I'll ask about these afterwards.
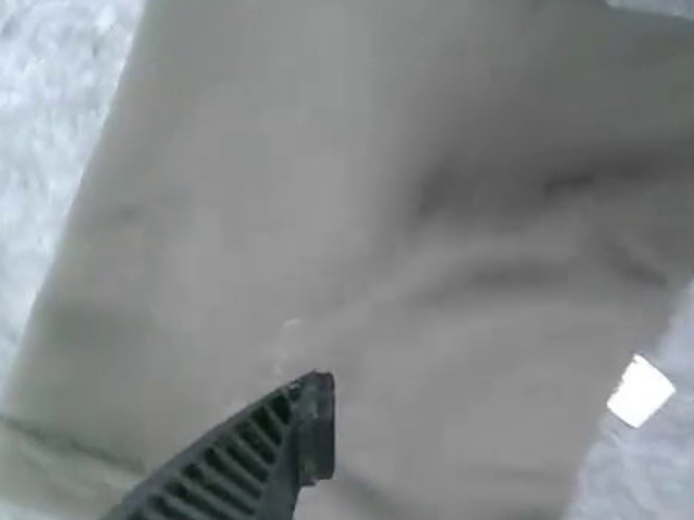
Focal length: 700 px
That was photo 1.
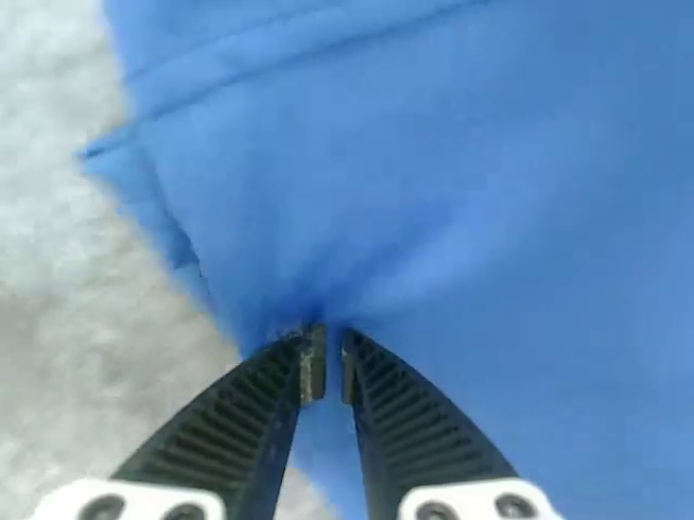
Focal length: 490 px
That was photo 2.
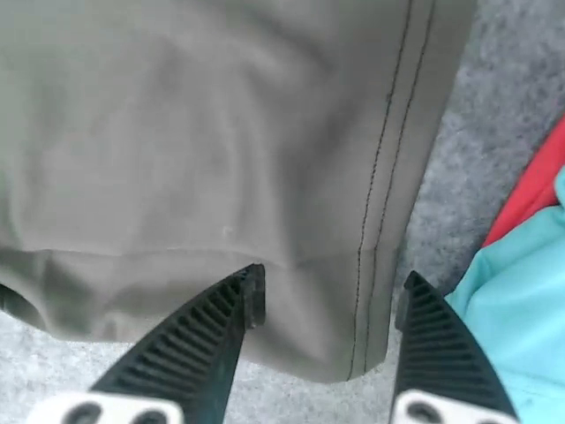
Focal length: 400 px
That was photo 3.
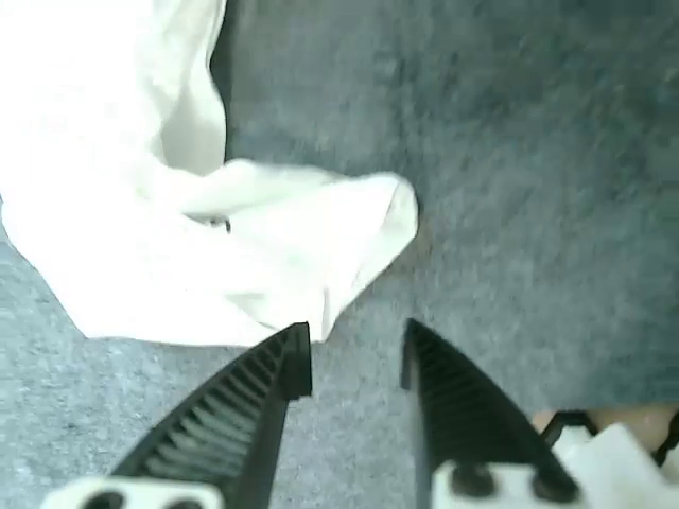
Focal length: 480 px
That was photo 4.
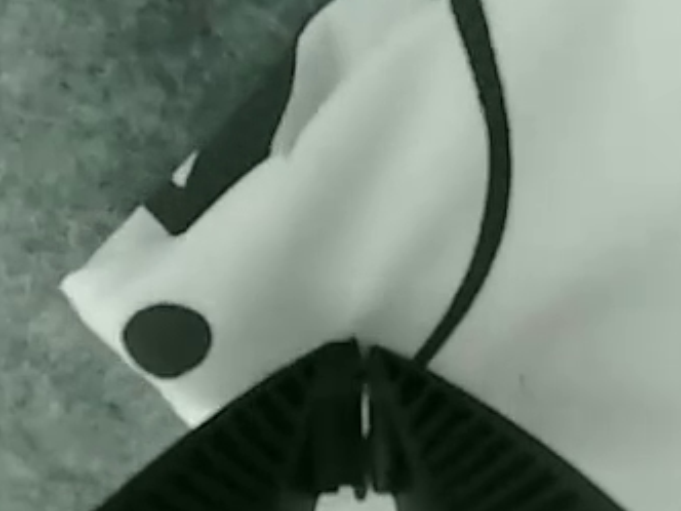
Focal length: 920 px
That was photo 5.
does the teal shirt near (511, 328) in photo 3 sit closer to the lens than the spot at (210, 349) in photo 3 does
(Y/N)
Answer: N.
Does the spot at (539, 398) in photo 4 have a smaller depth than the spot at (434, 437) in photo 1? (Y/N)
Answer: N.
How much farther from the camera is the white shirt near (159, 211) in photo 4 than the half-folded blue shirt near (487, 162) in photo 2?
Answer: 10.2 cm.
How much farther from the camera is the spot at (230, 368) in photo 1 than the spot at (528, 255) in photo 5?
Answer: 8.3 cm.
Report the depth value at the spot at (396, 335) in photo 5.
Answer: 12.5 cm.
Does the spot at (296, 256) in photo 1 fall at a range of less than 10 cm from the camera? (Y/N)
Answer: N.
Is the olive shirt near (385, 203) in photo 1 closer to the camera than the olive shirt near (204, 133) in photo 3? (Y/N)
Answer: N.
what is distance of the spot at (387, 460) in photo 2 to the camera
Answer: 8.7 cm.
